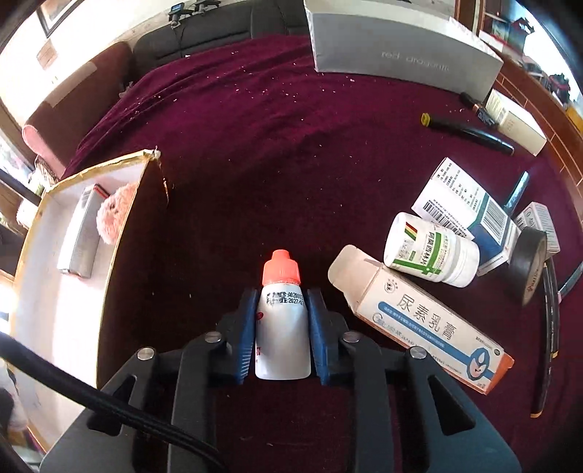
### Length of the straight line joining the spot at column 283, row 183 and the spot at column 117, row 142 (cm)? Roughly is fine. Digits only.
26

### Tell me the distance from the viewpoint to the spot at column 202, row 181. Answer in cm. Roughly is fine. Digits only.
18

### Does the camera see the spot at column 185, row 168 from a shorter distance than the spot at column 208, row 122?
Yes

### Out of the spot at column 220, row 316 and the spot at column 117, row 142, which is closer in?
spot at column 220, row 316

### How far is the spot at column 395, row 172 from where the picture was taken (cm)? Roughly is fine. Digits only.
15

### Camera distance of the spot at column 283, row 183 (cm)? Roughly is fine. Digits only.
16

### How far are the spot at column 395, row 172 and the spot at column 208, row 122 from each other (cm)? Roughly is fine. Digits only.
19

